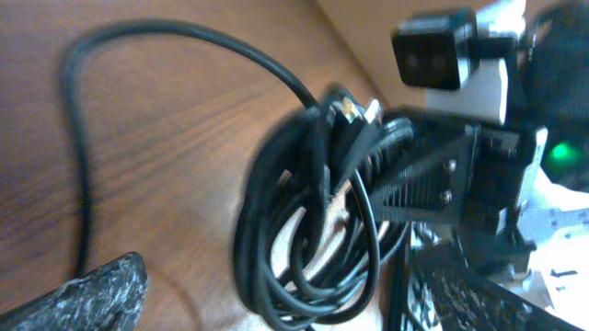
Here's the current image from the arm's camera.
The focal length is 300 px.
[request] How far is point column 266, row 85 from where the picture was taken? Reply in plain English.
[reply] 442 millimeters.
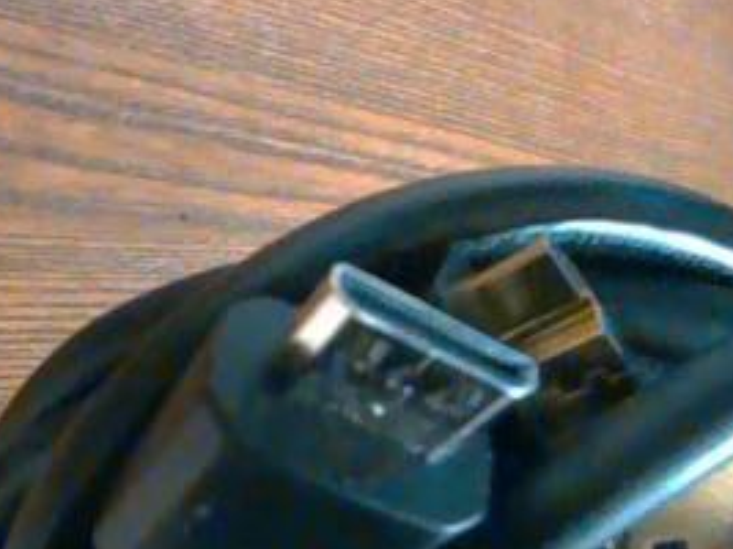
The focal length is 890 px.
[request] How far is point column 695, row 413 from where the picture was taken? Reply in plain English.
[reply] 69 millimeters.
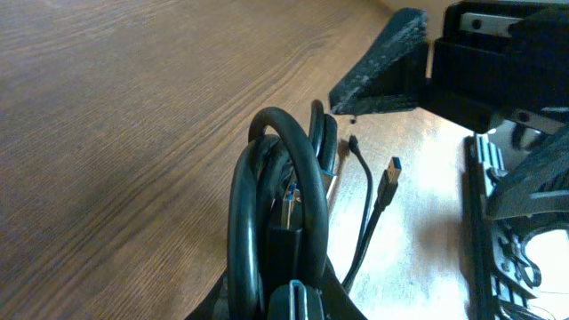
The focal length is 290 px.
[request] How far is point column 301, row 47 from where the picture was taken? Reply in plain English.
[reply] 451 millimeters.
